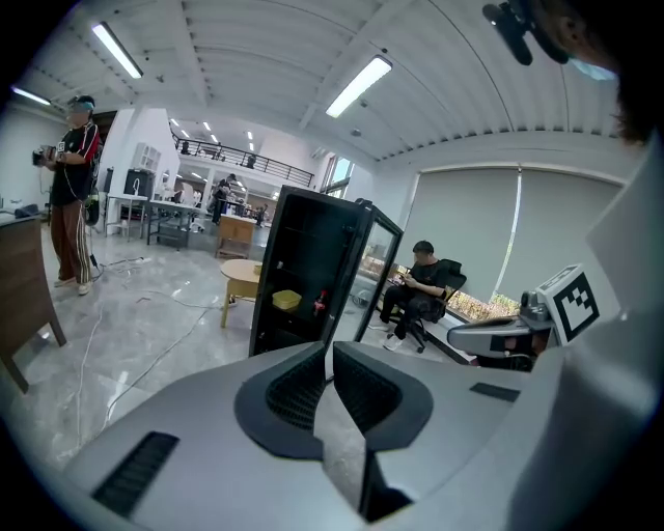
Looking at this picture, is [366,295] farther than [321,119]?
No

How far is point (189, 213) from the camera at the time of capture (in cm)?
221.1

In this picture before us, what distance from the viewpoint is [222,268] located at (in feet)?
3.364

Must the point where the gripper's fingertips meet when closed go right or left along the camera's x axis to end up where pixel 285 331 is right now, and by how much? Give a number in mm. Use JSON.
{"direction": "left", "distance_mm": 283}

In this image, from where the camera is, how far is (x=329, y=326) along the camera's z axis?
0.622 m

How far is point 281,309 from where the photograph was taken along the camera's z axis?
2.500 feet

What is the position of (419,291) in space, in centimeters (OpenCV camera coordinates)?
(95.7, 28.3, 152.6)

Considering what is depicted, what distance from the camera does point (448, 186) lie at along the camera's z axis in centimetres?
186.8

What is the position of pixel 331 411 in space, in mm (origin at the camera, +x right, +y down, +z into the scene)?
(9, 803, 676)

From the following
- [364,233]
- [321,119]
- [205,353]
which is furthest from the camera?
[321,119]

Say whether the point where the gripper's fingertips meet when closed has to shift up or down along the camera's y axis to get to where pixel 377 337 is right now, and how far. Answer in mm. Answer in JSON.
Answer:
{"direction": "down", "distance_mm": 733}

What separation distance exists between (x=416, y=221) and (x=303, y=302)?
234.4cm

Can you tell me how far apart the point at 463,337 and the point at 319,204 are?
0.631 metres

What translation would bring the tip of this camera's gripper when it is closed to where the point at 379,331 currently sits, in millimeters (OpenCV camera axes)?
(572, 724, 1610)

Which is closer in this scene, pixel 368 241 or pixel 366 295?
pixel 368 241

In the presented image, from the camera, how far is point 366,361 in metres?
0.077

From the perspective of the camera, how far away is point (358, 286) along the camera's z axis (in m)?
0.657

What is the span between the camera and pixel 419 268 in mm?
1649

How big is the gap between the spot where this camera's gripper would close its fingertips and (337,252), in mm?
750

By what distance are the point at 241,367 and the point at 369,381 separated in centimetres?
6.7

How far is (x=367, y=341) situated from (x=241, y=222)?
8.539 feet

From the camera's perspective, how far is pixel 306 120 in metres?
2.047

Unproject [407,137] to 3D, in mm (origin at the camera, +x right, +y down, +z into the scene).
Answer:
(1267, -2108, 1988)

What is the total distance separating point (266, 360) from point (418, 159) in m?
3.235

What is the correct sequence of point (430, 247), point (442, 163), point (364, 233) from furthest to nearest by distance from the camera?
point (442, 163) → point (430, 247) → point (364, 233)

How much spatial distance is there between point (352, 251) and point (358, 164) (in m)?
3.299

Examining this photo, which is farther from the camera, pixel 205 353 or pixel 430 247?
pixel 430 247
